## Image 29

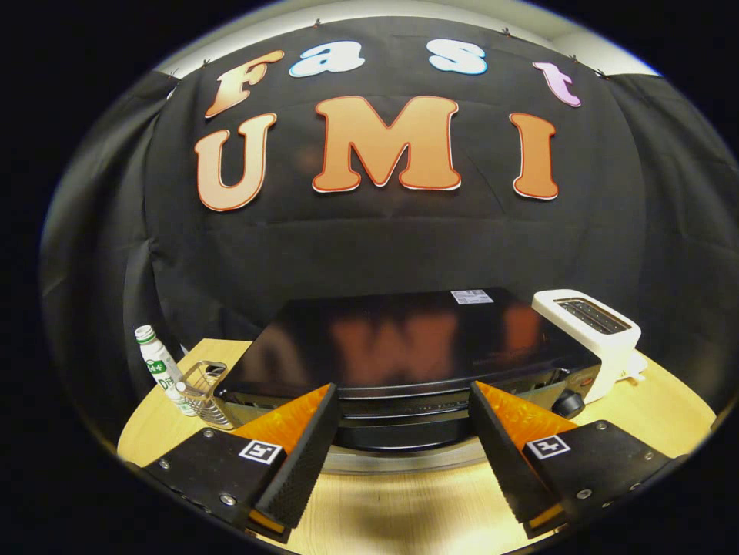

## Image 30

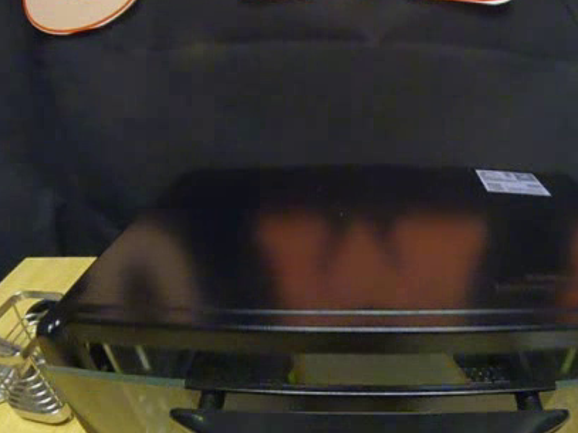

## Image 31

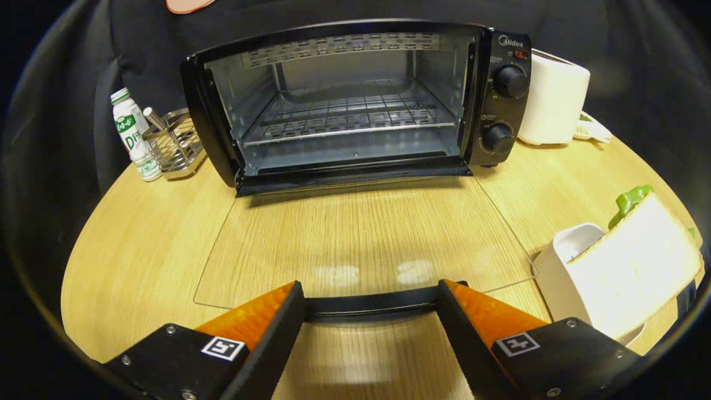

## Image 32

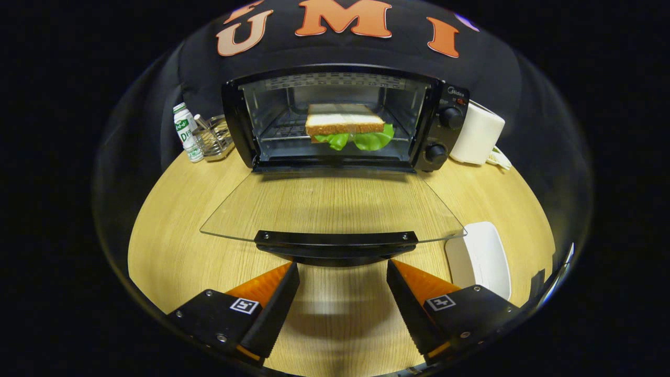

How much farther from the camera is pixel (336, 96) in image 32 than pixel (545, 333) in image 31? 0.279 metres.
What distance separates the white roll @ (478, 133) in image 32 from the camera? About 0.238 metres.
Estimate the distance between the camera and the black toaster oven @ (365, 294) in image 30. About 0.178 metres.
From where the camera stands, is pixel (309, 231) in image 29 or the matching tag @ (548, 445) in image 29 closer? The matching tag @ (548, 445) in image 29.
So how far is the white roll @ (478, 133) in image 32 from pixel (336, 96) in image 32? About 0.331 metres.
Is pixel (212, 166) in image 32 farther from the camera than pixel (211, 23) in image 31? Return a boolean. False
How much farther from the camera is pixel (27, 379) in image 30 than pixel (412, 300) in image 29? 0.045 metres.
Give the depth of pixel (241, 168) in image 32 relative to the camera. About 0.283 metres.
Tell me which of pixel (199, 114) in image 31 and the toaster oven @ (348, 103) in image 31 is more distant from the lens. The toaster oven @ (348, 103) in image 31.
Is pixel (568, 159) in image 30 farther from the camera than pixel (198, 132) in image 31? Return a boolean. True
